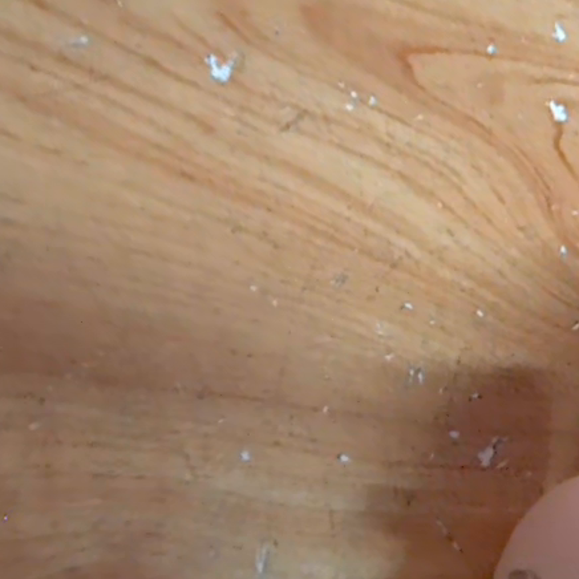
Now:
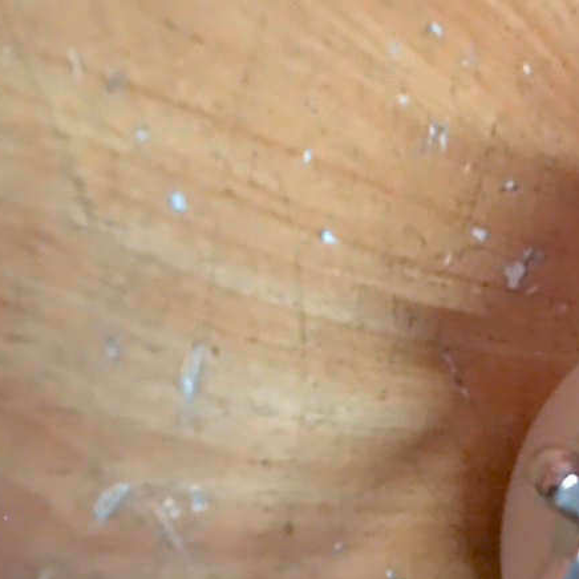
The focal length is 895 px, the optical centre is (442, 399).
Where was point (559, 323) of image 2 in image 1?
[527, 484]
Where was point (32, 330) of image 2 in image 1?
[165, 546]
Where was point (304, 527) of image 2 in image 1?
out of view
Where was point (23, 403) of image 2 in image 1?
out of view
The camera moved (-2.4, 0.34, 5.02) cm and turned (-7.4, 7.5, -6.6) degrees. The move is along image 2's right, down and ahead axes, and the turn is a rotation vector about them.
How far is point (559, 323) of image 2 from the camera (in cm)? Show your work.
Same point in image 1: (527, 484)
Lens distortion: small
With the camera's turn undone = (527, 484) rotated by (7.4, -7.5, 6.6) degrees = (406, 371)
Shift in x = 406 − 559 = -153 px
Pixels from centre = 406 − 442 = -36 px
Depth = (focal length × move right − pixels from centre × move ahead) ÷ shift = (895 × (-2.4) − (-36) × 5.02) ÷ (-153) = (-2148 − (-180.72)) ÷ (-153) = -1967.28 ÷ (-153) = 12.9 cm
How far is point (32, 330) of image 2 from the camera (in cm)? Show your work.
Same point in image 1: (165, 546)
Lens distortion: small, but non-square pixels can throw off triangulation
Estimated depth ≈ 7.8 cm
